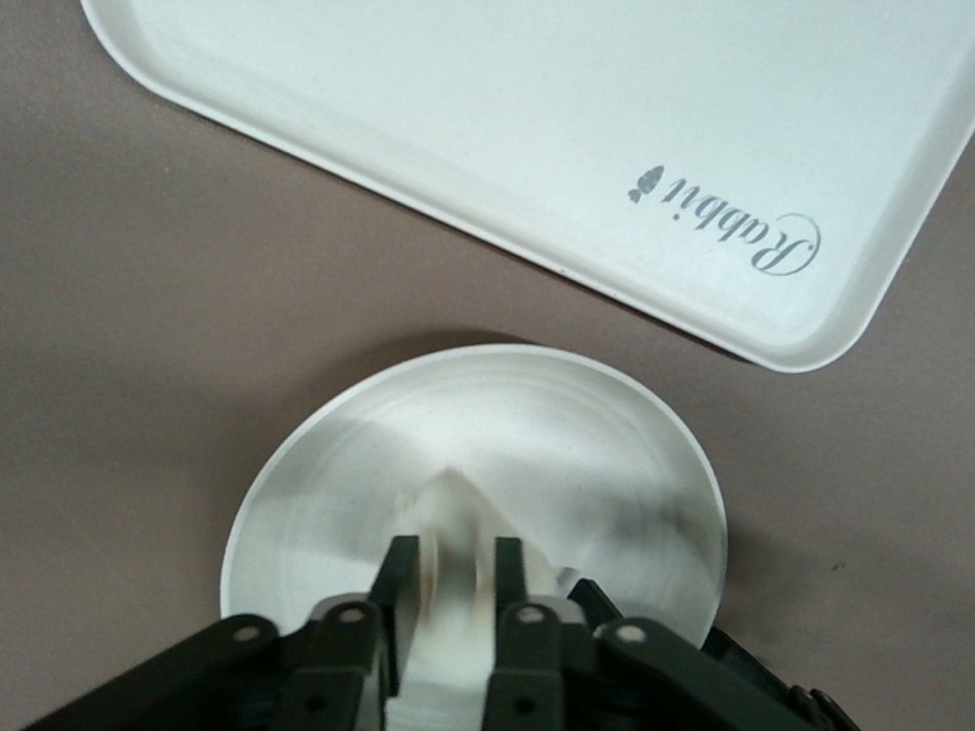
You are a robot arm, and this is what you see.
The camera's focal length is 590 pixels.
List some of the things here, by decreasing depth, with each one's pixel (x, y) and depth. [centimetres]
white round plate: [569, 456], 23.9 cm
white rectangular tray: [751, 178], 22.8 cm

